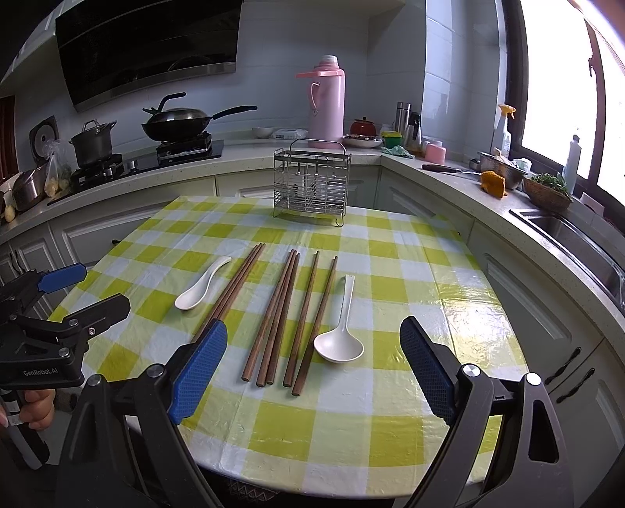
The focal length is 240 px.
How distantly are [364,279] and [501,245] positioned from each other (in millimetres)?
363

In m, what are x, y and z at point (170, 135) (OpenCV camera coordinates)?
(-0.543, -0.462, 0.708)

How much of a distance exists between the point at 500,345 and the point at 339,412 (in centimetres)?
25.7

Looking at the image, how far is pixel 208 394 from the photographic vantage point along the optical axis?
0.686 ft

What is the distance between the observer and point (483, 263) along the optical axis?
50.3 centimetres

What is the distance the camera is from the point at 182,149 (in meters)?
0.763

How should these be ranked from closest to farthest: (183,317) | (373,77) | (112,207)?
1. (183,317)
2. (112,207)
3. (373,77)

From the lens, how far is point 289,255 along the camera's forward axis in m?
0.420

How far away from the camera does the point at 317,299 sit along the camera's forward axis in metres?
0.340

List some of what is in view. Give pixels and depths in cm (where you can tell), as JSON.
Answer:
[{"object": "sink", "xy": [563, 231]}, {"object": "tall pink thermos", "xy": [326, 102], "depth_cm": 71.9}, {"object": "longer white ladle-shaped spoon", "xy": [340, 328], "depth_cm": 29.1}, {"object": "lidded steel pot", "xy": [91, 142]}, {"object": "black wok", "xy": [175, 125], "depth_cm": 67.7}]

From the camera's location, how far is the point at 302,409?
0.684 feet

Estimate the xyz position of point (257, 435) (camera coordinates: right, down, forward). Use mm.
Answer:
(-54, 170, 180)

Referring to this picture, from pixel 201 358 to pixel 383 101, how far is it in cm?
134.8

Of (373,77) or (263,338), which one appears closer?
(263,338)

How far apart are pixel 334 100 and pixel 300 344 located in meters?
0.801

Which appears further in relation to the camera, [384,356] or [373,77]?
[373,77]

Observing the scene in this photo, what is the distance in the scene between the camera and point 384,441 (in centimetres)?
17.7

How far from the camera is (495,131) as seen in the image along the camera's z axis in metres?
0.778
